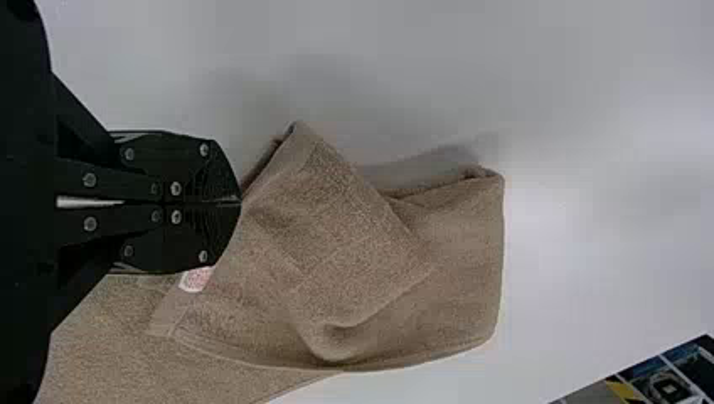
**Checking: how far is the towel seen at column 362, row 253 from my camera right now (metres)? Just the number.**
0.245

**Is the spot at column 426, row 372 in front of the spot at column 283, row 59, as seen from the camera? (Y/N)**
N

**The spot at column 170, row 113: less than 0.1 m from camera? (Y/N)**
N

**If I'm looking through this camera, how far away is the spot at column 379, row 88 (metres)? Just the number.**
0.239

